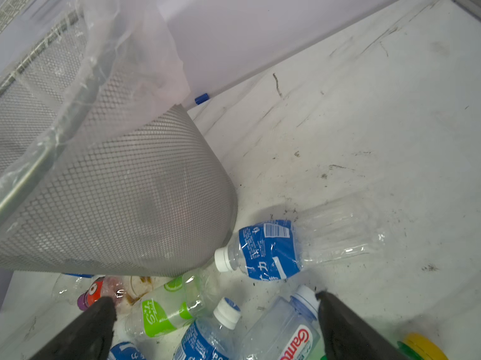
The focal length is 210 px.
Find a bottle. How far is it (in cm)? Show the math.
Pixel: (336, 231)
Endpoints: (217, 267), (380, 218)
Apparent span = sqrt((380 - 217)^2 + (267 - 218)^2) = 170 px
True span: about 21.6 cm
Depth = focal length * true span / apparent span = 210 * 21.6 / 170 = 26.7 cm
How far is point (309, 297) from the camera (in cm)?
23.5
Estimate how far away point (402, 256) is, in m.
0.241
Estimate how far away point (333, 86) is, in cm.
37.2
